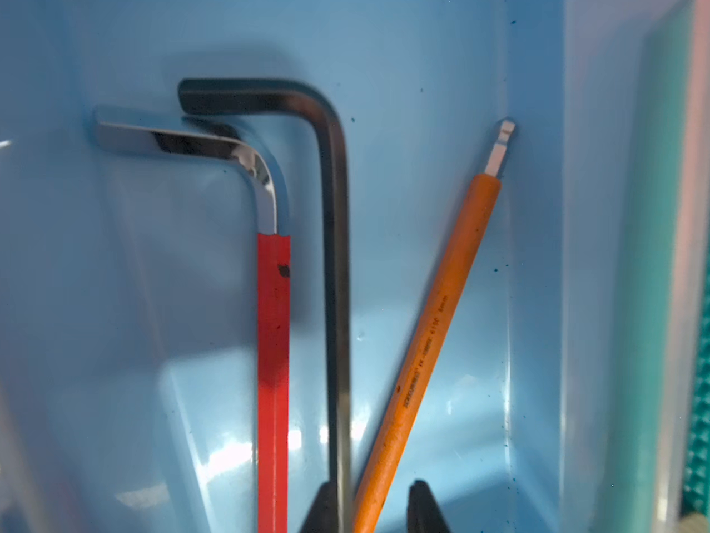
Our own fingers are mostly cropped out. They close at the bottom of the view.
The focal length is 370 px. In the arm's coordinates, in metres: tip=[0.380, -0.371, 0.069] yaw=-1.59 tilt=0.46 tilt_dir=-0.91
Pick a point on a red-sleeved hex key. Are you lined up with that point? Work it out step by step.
Red-sleeved hex key: pixel (273, 370)
Spot straight below the gripper: (314, 411)
Gap right in the image ≈ -0.016 m
Gap up in the image ≈ 0.021 m
Image right, in the arm's axes = (cos(yaw), sin(yaw)) = (cos(-1.59), sin(-1.59)) = (-0.019, -1.000)
Image up, in the arm's axes = (-sin(yaw), cos(yaw)) = (1.000, -0.019)
Move = gap right × image right + gap up × image up = -0.016 × (-0.019, -1.000) + 0.021 × (1.000, -0.019) = (0.021, 0.016) m
New position = tip + move = (0.380, -0.371) + (0.021, 0.016) = (0.401, -0.355) m
Distance to move = √(0.021² + 0.016²) = 0.026 m
Lined up (within 0.02 m)? 0.026 ≥ 0.02, so no
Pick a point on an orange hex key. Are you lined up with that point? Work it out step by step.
Orange hex key: pixel (432, 314)
Spot straight below the gripper: (314, 411)
Gap right in the image ≈ 0.046 m
Gap up in the image ≈ 0.033 m
Image right, in the arm's axes = (cos(yaw), sin(yaw)) = (cos(-1.59), sin(-1.59)) = (-0.019, -1.000)
Image up, in the arm's axes = (-sin(yaw), cos(yaw)) = (1.000, -0.019)
Move = gap right × image right + gap up × image up = 0.046 × (-0.019, -1.000) + 0.033 × (1.000, -0.019) = (0.032, -0.047) m
New position = tip + move = (0.380, -0.371) + (0.032, -0.047) = (0.412, -0.418) m
Distance to move = √(0.032² + (-0.047)²) = 0.057 m
Lined up (within 0.02 m)? 0.057 ≥ 0.02, so no
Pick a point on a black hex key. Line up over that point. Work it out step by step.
Black hex key: pixel (334, 255)
Spot straight below the gripper: (314, 411)
Gap right in the image ≈ 0.006 m
Gap up in the image ≈ 0.056 m
Image right, in the arm's axes = (cos(yaw), sin(yaw)) = (cos(-1.59), sin(-1.59)) = (-0.019, -1.000)
Image up, in the arm's axes = (-sin(yaw), cos(yaw)) = (1.000, -0.019)
Move = gap right × image right + gap up × image up = 0.006 × (-0.019, -1.000) + 0.056 × (1.000, -0.019) = (0.056, -0.007) m
New position = tip + move = (0.380, -0.371) + (0.056, -0.007) = (0.436, -0.378) m
Distance to move = √(0.056² + (-0.007)²) = 0.056 m
Lined up before the move (within 0.02 m)? 0.056 ≥ 0.02, so no
